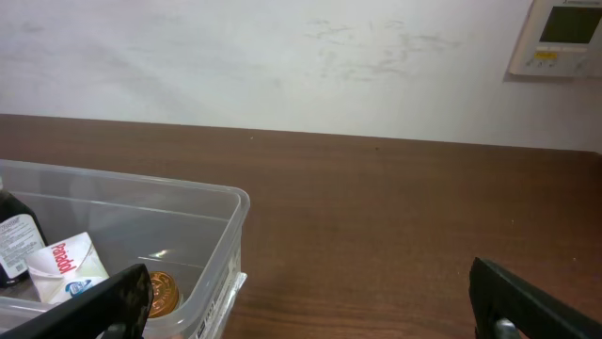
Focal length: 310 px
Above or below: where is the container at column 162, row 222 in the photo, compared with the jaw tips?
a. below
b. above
b
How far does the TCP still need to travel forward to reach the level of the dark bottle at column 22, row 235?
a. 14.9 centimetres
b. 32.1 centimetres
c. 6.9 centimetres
a
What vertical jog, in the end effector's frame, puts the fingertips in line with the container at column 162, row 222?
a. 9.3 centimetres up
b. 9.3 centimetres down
b
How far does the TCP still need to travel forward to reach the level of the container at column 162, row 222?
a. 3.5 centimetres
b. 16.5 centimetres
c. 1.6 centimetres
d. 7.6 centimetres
b
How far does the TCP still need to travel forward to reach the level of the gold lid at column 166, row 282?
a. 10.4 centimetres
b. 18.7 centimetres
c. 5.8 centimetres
a
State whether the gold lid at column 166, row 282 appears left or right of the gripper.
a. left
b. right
a
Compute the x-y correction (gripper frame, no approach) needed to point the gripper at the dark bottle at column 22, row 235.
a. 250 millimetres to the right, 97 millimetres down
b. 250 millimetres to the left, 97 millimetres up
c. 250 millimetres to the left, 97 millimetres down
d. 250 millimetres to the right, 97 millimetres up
c
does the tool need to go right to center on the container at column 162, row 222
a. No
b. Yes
a
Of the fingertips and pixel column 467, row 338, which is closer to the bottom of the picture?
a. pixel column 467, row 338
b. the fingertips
a
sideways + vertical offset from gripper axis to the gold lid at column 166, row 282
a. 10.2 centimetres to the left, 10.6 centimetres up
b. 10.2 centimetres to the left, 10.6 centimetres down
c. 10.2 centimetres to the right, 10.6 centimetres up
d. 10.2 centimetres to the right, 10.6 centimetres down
b
